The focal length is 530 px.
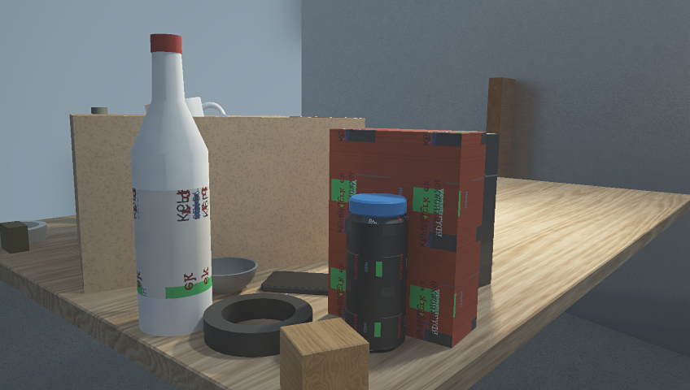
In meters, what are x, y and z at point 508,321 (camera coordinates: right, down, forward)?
(0.182, 0.141, 0.588)

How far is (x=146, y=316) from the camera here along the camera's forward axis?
0.539m

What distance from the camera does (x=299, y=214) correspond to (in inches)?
30.83

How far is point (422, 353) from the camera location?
0.507 m

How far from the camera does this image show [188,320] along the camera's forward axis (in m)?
0.542

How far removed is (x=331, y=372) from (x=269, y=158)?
1.351ft

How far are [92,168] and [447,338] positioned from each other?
46.1 cm

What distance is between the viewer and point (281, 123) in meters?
0.750

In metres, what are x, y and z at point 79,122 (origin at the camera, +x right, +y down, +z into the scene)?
(-0.317, -0.087, 0.630)

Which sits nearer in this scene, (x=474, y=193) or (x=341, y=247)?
(x=474, y=193)

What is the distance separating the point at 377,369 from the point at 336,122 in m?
0.415

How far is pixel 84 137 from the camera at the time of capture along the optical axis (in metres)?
0.635

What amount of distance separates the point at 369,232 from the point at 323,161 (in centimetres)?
32.2

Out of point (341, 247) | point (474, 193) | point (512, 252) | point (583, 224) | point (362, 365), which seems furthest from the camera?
point (583, 224)

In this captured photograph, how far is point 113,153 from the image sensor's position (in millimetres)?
653

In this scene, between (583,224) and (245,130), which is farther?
(583,224)

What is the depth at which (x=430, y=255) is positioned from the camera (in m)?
0.519

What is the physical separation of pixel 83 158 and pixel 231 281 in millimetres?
232

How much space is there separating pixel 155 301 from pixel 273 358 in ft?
0.454

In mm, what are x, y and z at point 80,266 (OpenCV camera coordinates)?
(-389, 104, 776)

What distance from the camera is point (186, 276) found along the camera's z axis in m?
0.535

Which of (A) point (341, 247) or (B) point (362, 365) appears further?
(A) point (341, 247)

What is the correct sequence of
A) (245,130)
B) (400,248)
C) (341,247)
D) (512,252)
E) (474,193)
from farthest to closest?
1. (512,252)
2. (245,130)
3. (341,247)
4. (474,193)
5. (400,248)
